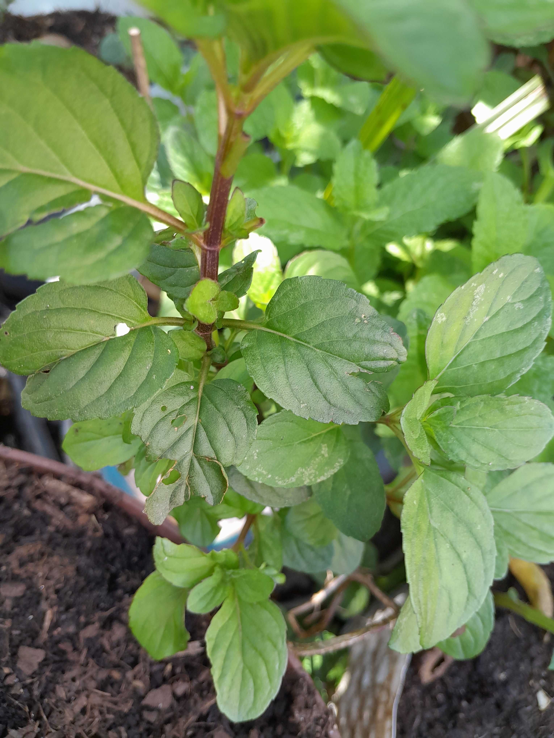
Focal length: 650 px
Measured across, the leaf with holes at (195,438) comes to three centimetres.
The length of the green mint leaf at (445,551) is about five centimetres.
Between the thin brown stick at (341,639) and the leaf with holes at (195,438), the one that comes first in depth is the leaf with holes.
